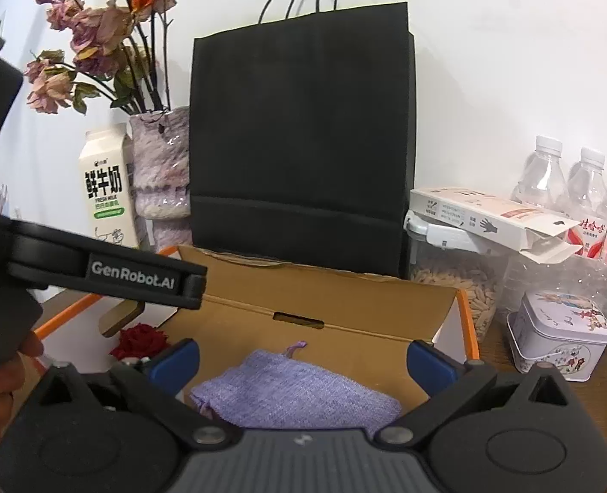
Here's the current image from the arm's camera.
From the camera's viewpoint, the closer of the spot at (554, 399) and the spot at (296, 357) is the spot at (554, 399).
distance from the spot at (332, 414) to the spot at (554, 399) is roughly 17.0 cm
The spot at (332, 414) sits 20.3 cm from the camera.
The spot at (446, 32) sits 28.4 cm from the camera.
Between the spot at (495, 48) and the spot at (187, 215), the greater distance from the camera belongs to the spot at (187, 215).
distance from the spot at (495, 48) to the spot at (512, 43) is roughly 2.6 cm
The spot at (512, 43) appears at a camera distance of 25.2 cm.
The direct distance between the spot at (446, 32) and the spot at (296, 357) works out to 40.0 cm.
